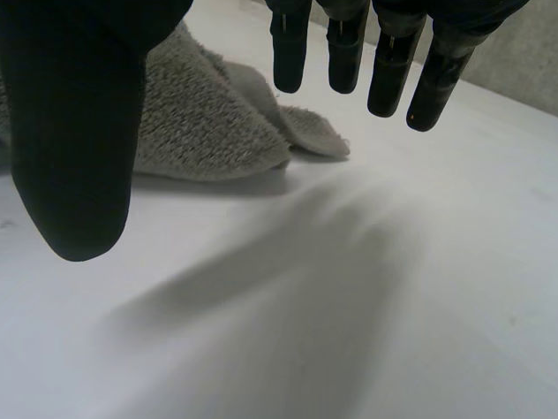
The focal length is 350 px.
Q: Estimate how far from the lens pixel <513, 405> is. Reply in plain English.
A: Depth: 5.6 inches.
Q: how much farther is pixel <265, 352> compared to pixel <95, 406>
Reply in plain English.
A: It's 1.0 inches deeper.
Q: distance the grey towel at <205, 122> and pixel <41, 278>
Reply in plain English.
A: The distance is about 4.4 inches.
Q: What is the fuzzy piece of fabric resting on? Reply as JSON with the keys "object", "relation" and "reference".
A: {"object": "towel", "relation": "on", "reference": "white surface"}
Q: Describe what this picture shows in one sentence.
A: Dark gripper fingers reach in from the top and left over a smooth white surface, where a crumpled grey towel lies and a soft shadow falls.
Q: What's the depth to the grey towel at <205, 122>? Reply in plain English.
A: It's roughly 7.8 inches from the lens.
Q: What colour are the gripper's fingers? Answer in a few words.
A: Black or very dark
